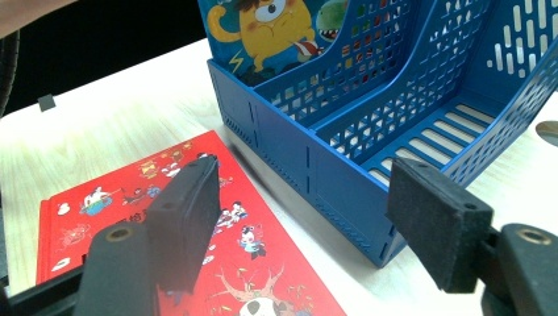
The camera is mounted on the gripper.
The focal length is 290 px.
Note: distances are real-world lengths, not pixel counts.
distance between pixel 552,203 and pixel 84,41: 93.1 cm
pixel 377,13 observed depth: 31.8 cm
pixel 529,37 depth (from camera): 28.1 cm
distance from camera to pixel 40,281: 21.8 cm
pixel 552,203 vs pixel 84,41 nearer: Pixel 552,203
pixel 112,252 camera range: 6.2 cm
